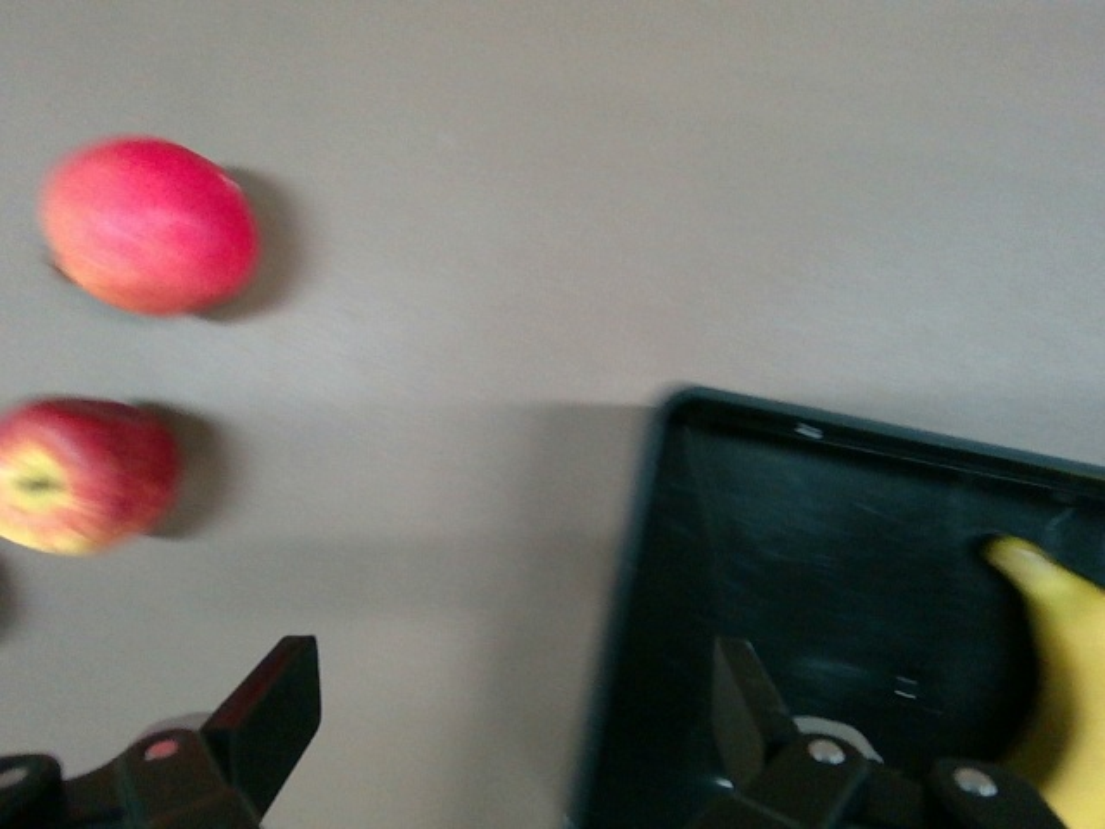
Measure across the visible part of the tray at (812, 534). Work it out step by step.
Real span ≈ 20.8 cm
Opposite edges: (614, 601), (1033, 687)
Span in the image = √((1033 - 614)² + (687 - 601)²) = 428 px
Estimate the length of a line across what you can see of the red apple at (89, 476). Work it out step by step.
Real span ≈ 6.7 cm
Opposite edges: (89, 399), (89, 553)
Span in the image = 553 - 399 = 154 px
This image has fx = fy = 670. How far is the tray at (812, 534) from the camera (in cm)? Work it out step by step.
Distance = focal length · real span / span in the image = 670 · 20.8 / 428 = 32.6 cm
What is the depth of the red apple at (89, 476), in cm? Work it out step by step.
Distance = focal length · real span / span in the image = 670 · 6.7 / 154 = 29.1 cm
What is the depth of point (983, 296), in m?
0.31
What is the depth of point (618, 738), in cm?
33.5
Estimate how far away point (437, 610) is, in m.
0.34
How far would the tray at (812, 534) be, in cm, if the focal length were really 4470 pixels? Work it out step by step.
Distance = focal length · real span / span in the image = 4470 · 20.8 / 428 = 217.2 cm
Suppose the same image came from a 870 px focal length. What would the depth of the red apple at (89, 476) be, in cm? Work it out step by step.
Distance = focal length · real span / span in the image = 870 · 6.7 / 154 = 37.9 cm
